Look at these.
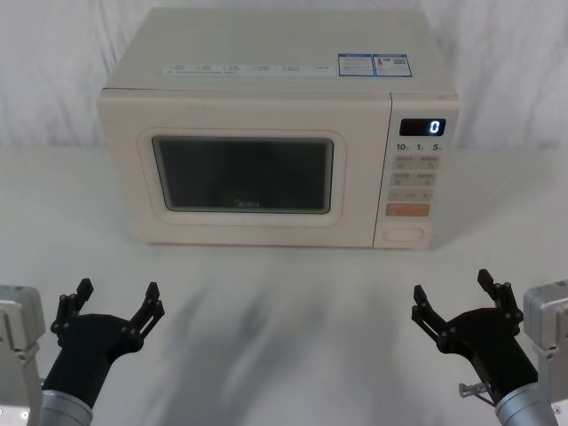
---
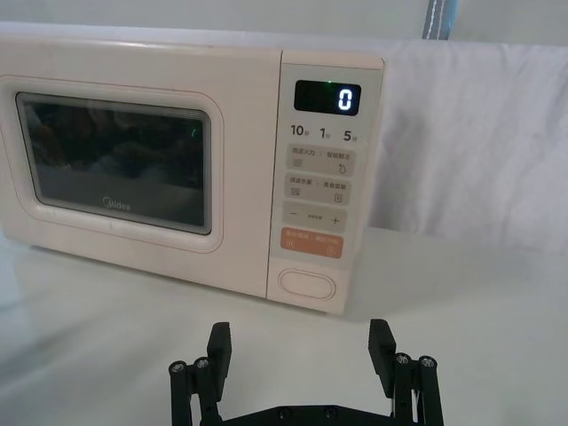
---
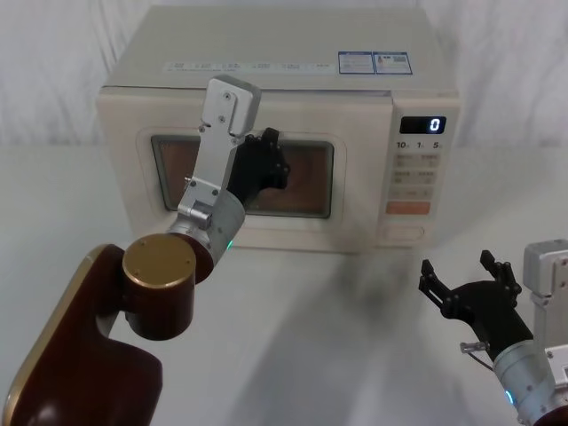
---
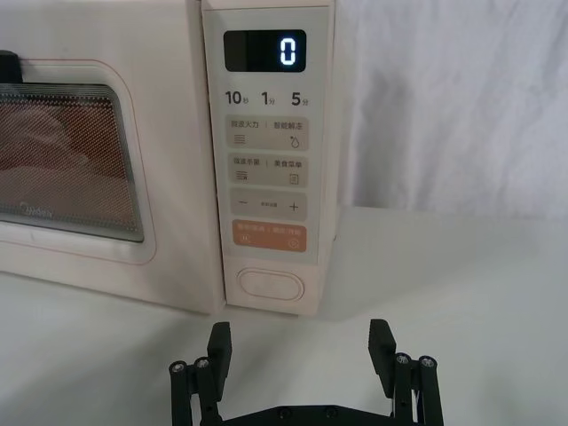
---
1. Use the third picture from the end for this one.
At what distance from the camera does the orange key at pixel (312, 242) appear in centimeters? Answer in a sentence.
It's 32.7 cm away.
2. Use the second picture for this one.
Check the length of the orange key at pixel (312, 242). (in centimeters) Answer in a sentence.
That's around 5.8 cm.
